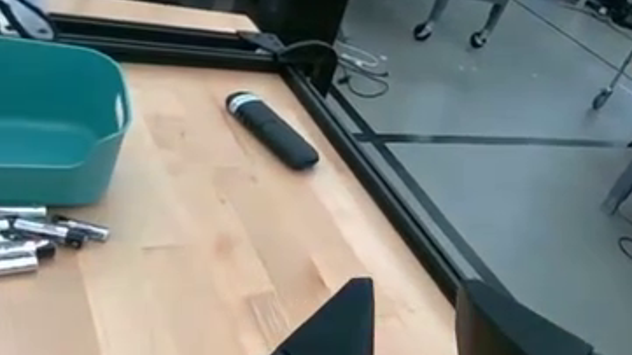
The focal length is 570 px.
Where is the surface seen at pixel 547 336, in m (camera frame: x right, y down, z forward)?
(0.032, 0.022, 0.076)

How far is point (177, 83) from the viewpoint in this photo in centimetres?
69.0

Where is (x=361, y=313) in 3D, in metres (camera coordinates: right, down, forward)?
(0.007, 0.021, 0.085)

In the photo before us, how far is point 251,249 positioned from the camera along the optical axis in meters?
0.501

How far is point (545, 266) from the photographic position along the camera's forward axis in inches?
82.64

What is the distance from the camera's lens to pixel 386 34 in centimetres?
363.5

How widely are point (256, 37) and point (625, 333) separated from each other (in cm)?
178.2

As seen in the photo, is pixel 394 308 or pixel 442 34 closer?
pixel 394 308

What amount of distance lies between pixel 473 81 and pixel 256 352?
3.303 metres

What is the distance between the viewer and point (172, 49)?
0.719m

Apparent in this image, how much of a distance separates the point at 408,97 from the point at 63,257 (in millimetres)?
2675

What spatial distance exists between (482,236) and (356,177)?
63.82 inches

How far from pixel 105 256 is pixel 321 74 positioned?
46.0 cm

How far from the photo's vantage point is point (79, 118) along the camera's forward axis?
1.829 feet

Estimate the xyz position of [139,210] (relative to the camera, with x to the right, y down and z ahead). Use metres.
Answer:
(-0.150, 0.029, 0.498)

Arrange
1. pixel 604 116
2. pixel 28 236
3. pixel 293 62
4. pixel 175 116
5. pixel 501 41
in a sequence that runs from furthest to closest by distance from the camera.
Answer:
pixel 501 41, pixel 604 116, pixel 293 62, pixel 175 116, pixel 28 236

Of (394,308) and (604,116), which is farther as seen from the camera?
(604,116)

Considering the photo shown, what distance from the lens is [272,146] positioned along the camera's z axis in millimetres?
628

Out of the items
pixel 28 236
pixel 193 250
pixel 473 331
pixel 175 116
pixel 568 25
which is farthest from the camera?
pixel 568 25

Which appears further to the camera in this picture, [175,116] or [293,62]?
[293,62]

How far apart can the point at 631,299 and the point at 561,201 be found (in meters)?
0.597

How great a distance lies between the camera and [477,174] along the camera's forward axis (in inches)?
99.59

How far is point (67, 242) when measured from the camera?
1.455 ft
